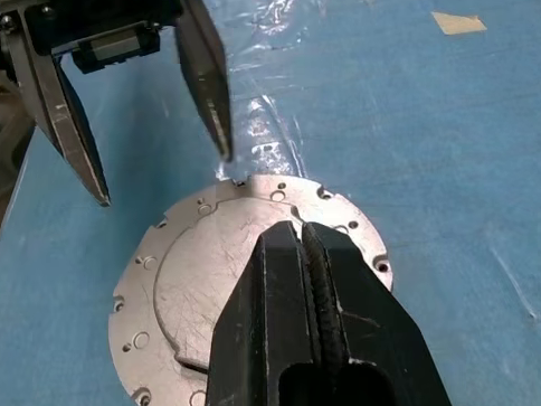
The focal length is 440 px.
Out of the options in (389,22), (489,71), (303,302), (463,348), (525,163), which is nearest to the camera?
(303,302)

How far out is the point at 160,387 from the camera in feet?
0.421

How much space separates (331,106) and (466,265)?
11.9 cm

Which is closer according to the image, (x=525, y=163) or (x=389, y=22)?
(x=525, y=163)

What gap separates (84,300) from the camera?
0.204 metres

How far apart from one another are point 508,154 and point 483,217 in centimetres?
4.1

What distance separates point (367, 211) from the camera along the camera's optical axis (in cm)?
20.6

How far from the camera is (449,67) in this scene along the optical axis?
26.2 cm

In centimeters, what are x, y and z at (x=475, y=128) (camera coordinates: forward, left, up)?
(23.0, -10.4, 3.8)

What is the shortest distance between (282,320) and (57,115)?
0.121 m

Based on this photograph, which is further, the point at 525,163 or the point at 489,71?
the point at 489,71

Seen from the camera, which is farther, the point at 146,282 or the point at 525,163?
the point at 525,163

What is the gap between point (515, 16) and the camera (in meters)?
0.283

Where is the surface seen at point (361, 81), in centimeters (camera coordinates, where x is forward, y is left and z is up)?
(26.9, -5.5, 7.3)

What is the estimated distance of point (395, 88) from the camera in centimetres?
25.9

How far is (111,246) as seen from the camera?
8.65 inches

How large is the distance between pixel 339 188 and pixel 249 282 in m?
0.147

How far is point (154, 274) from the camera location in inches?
5.81

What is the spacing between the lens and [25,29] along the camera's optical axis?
0.497 ft

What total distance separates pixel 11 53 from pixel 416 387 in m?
0.164

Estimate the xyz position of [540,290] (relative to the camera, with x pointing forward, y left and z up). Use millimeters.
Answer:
(174, -102, -33)

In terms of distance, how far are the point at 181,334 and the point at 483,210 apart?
141 mm

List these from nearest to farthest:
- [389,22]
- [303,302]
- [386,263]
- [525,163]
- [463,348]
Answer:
[303,302] → [386,263] → [463,348] → [525,163] → [389,22]
